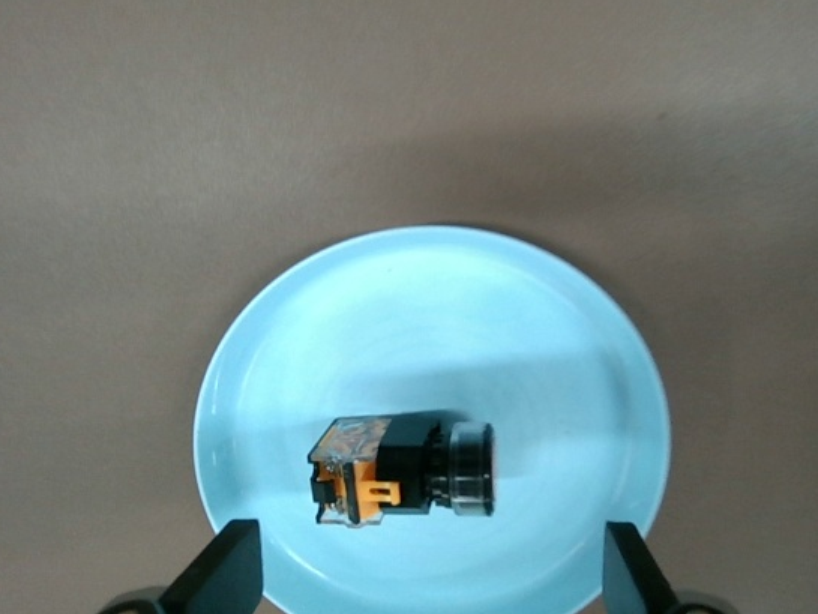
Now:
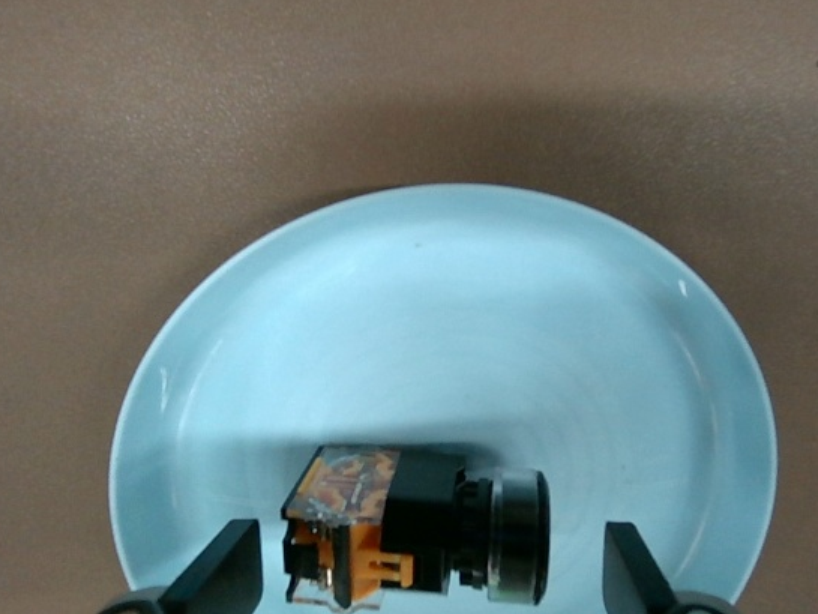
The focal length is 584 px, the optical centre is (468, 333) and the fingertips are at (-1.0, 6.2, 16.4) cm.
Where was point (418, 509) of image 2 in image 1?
[400, 451]
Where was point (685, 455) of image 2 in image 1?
[606, 409]
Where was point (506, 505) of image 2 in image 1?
[460, 445]
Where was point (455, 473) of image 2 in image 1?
[430, 429]
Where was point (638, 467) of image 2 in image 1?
[573, 421]
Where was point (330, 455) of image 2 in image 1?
[343, 424]
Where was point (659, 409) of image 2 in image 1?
[581, 376]
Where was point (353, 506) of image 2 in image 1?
[356, 452]
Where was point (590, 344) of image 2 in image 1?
[524, 332]
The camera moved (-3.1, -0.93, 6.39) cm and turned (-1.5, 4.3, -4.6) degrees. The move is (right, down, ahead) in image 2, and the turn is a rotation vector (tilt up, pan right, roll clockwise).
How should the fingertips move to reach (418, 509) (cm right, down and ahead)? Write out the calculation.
In image 1: (400, 451)
Lens distortion: small
Without the rotation = (400, 451) rotated by (1.5, -4.3, 4.6) degrees = (347, 429)
Disparity in y = 429 - 509 = -80 px
Pixels from centre = 429 - 333 = 96 px
Depth = (focal length · move down - pixels from centre · move ahead) / disparity = (584 · (-0.93) - 96 · 6.39) / (-80) = (-543.12 - 613.44) / (-80) = -1156.56 / (-80) = 14.5 cm
Right of the camera = (x - centre x) · depth / focal length = (418 - 468) · 14.5 / 584 = -1.2 cm
Down from the camera = (y - centre y) · depth / focal length = (509 - 333) · 14.5 / 584 = 4.4 cm
From the fingertips = (right, down, depth) - fingertips = (-1.2, 4.4, 14.5) - (-1.0, 6.2, 16.4) = (-0.2, -1.8, -1.9) cm
Between the fingers? no
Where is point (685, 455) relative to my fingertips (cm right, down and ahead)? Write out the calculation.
In image 1: (606, 409)
Lens distortion: small
Without the rotation = (606, 409) rotated by (1.5, -4.3, 4.6) degrees = (554, 401)
Disparity in x = 554 - 685 = -131 px
Pixels from centre = 554 - 468 = 86 px
Depth = (focal length · move right - pixels from centre · move ahead) / disparity = (584 · (-3.1) - 86 · 6.39) / (-131) = (-1810.4 - 549.54) / (-131) = -2359.94 / (-131) = 18.0 cm
Right of the camera = (x - centre x) · depth / focal length = (685 - 468) · 18.0 / 584 = 6.7 cm
Down from the camera = (y - centre y) · depth / focal length = (455 - 333) · 18.0 / 584 = 3.8 cm
From the fingertips = (right, down, depth) - fingertips = (6.7, 3.8, 18.0) - (-1.0, 6.2, 16.4) = (7.7, -2.4, 1.6) cm
Between the fingers? no
